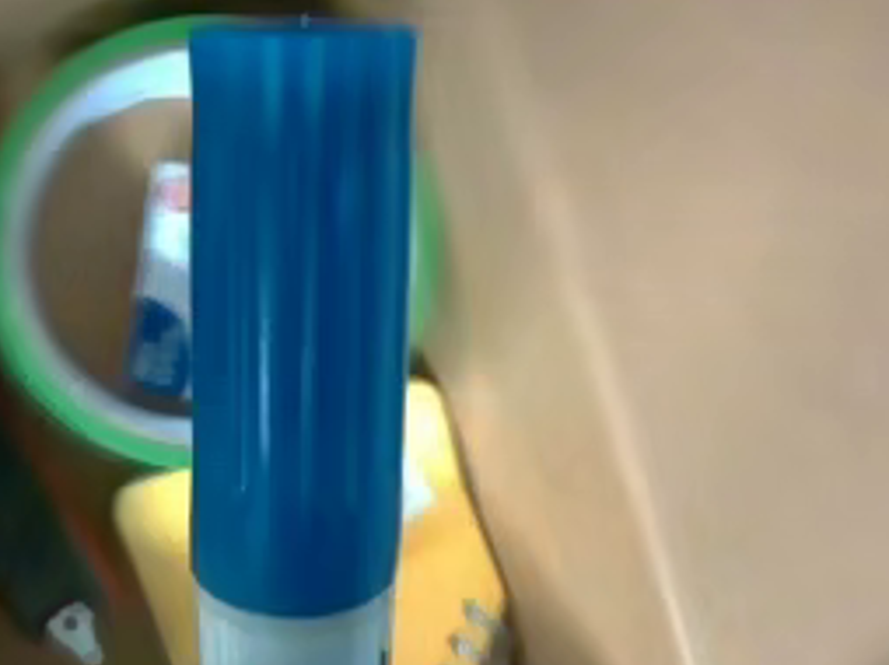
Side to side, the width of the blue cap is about 13 mm.
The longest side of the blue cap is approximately 36 mm.
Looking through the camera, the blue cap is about 64 mm away.
